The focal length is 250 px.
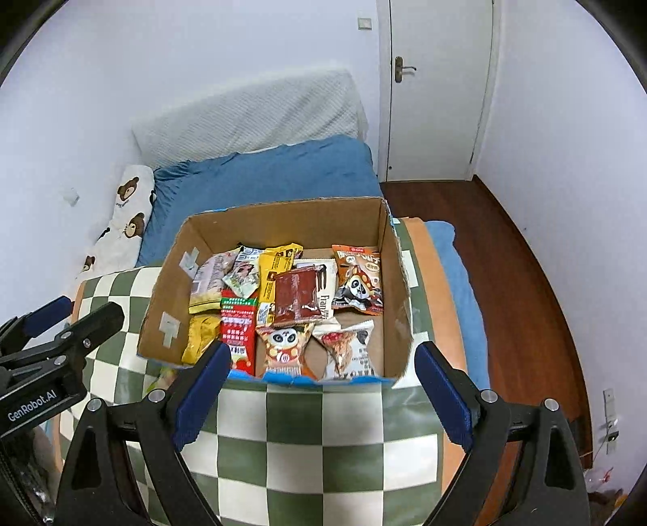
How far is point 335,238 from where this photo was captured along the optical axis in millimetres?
407

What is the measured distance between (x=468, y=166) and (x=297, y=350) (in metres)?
2.130

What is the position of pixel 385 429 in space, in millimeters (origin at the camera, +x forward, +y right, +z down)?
(267, 82, 200)

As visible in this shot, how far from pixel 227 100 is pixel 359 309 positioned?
1490 mm

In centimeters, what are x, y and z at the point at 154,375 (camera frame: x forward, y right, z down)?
(32.8, -28.6, 17.3)

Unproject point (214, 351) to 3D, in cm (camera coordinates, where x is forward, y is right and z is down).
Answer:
(9.4, -4.5, 3.3)

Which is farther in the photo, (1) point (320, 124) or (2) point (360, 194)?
(1) point (320, 124)

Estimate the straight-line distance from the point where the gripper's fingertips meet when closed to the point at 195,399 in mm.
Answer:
74

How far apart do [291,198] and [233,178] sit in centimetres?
43.0

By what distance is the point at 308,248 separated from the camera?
430mm

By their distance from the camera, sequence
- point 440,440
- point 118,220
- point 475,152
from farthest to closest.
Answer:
point 475,152, point 118,220, point 440,440

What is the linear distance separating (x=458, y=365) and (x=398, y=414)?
104mm

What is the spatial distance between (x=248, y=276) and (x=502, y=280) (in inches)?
60.32

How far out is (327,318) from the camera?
1.087ft

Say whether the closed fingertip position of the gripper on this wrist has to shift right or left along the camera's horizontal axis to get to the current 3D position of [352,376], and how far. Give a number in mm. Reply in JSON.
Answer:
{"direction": "right", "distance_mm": 36}

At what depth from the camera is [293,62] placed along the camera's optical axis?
104.8cm

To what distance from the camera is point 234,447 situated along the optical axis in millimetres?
274

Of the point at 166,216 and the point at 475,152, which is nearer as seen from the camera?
the point at 166,216

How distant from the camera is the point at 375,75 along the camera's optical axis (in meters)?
1.149

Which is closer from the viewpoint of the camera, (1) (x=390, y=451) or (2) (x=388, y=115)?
(1) (x=390, y=451)

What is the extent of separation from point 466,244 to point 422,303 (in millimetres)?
1370

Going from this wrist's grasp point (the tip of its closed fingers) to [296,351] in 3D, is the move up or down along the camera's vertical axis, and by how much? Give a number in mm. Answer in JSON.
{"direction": "down", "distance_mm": 59}

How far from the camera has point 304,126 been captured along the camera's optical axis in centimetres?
135.0

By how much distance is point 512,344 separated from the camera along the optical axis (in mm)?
1035

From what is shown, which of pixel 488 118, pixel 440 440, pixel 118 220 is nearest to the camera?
pixel 440 440

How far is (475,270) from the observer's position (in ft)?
4.330

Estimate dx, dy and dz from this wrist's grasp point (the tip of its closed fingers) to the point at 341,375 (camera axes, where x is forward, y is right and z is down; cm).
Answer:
(15.3, 2.2, 8.6)
